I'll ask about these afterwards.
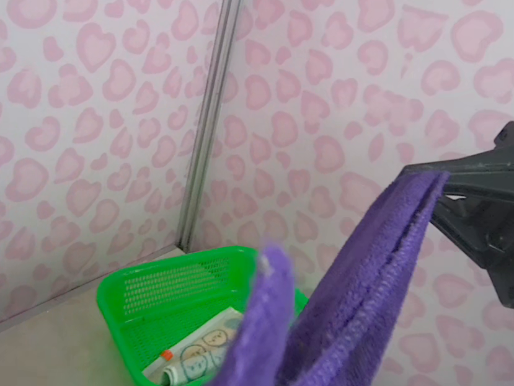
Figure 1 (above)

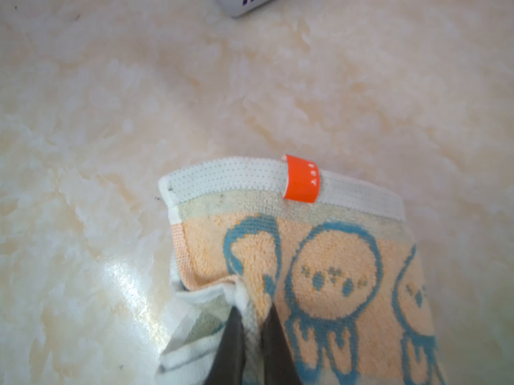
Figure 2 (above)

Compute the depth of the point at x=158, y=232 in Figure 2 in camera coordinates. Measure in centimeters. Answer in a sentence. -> It's 19.7 cm away.
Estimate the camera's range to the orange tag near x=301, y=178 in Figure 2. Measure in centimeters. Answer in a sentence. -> Its depth is about 9.6 cm.
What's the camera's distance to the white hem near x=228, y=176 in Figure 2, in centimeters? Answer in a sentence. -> Its depth is about 9.8 cm.
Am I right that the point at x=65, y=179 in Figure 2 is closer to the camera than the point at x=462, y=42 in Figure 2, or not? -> yep
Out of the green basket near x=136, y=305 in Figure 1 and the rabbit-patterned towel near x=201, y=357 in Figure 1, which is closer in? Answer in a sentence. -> The rabbit-patterned towel is the nearer one.
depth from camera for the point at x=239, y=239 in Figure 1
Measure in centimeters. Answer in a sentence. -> The point at x=239, y=239 in Figure 1 sits about 100.9 cm away.
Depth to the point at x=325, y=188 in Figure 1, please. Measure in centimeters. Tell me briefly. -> 85.3 cm, roughly.
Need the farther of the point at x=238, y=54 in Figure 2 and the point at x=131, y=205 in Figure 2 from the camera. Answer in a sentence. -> The farther one is the point at x=238, y=54 in Figure 2.
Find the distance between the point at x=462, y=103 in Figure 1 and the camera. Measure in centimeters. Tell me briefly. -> 68.6 cm.
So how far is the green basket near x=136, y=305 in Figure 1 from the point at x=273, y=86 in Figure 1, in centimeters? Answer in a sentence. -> I get 49.2 cm.
